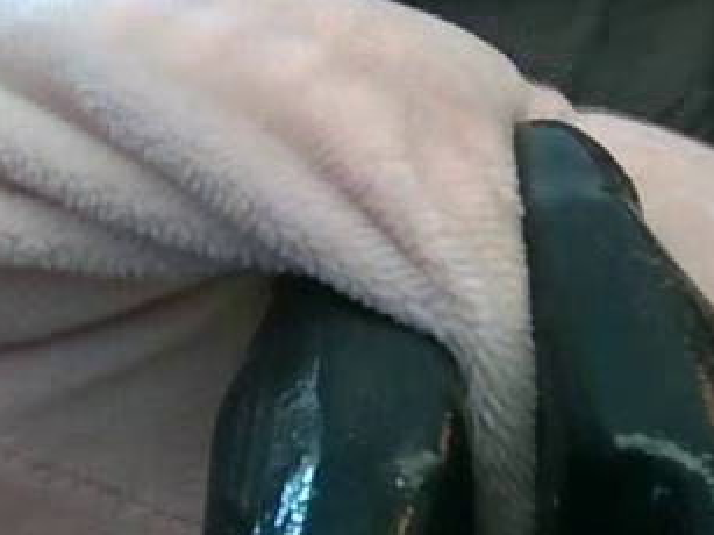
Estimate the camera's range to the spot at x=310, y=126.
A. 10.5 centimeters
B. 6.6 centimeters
B. 6.6 centimeters
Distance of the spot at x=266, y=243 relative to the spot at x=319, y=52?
1.6 centimeters
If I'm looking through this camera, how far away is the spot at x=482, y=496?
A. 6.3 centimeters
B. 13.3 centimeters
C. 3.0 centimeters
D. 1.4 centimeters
A. 6.3 centimeters
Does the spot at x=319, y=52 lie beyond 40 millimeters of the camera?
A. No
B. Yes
B. Yes
